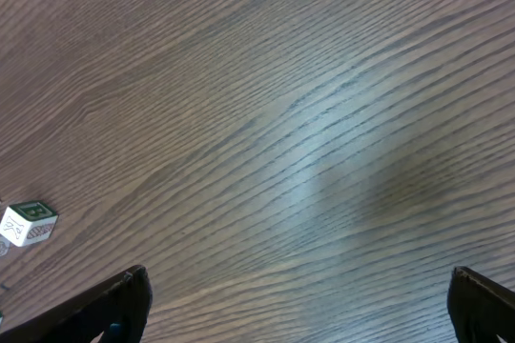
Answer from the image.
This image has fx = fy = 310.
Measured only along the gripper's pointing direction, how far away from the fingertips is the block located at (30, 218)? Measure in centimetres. 17.4
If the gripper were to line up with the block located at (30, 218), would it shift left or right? left
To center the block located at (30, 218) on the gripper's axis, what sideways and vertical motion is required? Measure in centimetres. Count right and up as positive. [-25.8, -9.3]
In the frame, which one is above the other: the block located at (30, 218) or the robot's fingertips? the block located at (30, 218)
